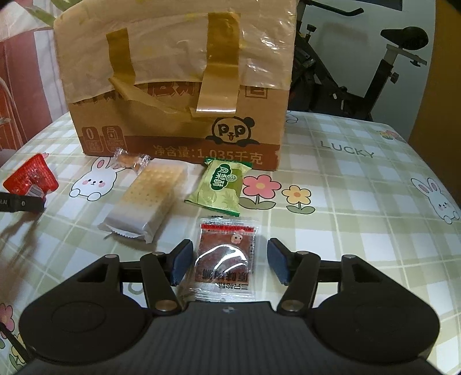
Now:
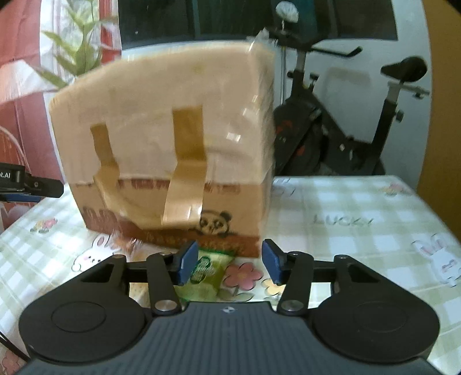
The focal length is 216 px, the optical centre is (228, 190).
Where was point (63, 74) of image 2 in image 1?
[55, 12]
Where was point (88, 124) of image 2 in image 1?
[104, 34]
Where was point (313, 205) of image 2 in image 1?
[318, 133]
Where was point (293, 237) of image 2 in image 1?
[303, 155]
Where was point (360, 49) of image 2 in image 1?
[362, 10]
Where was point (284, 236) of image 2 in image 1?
[294, 154]
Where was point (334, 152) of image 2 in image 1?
[326, 100]
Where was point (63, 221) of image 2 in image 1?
[55, 153]
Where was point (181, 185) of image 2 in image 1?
[217, 80]
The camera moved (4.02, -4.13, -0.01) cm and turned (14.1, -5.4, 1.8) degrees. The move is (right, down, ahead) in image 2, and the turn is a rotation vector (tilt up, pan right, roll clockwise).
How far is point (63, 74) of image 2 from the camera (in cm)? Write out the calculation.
In image 1: (55, 12)
Lens distortion: too large to triangulate
Depth ≈ 45.9 cm
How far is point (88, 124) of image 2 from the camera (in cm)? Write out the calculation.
In image 1: (104, 34)
Lens distortion: too large to triangulate
Depth ≈ 19.6 cm
